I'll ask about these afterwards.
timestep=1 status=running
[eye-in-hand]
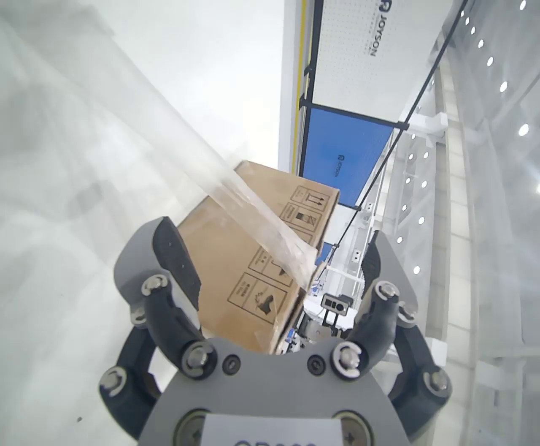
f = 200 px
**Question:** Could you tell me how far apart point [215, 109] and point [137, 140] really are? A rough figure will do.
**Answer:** 0.1 m

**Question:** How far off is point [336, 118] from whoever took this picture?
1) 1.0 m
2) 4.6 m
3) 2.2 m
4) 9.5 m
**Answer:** 3

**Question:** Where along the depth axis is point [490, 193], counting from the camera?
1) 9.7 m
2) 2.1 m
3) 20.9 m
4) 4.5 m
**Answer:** 4

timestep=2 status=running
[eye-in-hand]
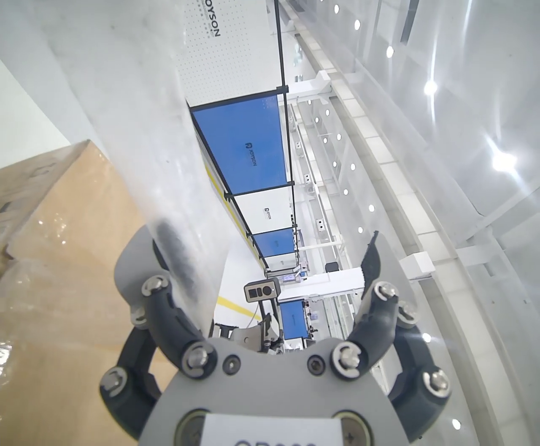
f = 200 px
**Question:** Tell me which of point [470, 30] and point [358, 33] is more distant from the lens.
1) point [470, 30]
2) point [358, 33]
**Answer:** 2

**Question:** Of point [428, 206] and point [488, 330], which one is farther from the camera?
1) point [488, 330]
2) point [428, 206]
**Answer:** 2

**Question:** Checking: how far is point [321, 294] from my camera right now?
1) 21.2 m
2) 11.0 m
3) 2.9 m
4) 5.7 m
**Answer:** 4

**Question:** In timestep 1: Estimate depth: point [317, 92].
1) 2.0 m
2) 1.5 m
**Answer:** 1

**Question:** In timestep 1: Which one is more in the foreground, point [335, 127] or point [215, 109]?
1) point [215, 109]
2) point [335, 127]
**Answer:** 1

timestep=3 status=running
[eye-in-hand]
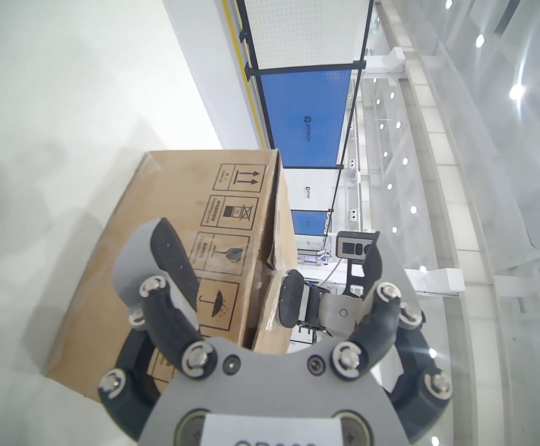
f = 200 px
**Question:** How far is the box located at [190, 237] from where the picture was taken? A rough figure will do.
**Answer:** 0.2 m

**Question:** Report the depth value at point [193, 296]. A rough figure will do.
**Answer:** 0.1 m

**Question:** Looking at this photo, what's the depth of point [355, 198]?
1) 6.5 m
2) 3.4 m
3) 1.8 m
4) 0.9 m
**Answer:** 1

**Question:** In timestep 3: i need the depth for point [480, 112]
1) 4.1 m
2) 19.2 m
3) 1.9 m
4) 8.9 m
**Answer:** 1

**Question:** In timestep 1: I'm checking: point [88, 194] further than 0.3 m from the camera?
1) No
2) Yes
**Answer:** 1

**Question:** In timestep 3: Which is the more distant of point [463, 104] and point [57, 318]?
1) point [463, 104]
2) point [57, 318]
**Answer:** 1

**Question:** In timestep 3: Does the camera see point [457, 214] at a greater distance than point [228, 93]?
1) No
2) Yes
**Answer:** 2

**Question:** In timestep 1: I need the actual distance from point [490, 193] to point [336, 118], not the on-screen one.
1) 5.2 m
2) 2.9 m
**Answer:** 1

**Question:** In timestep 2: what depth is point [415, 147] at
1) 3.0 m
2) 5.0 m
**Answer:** 2

